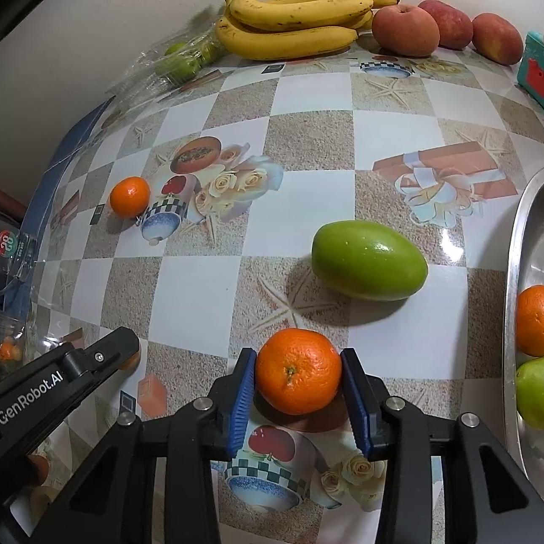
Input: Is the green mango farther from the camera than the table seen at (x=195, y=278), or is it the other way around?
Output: the table
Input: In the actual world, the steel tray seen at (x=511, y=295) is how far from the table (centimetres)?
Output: about 17.5cm
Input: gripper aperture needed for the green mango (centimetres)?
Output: about 3.5cm
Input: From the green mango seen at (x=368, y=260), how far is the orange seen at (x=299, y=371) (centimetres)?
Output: about 5.2cm
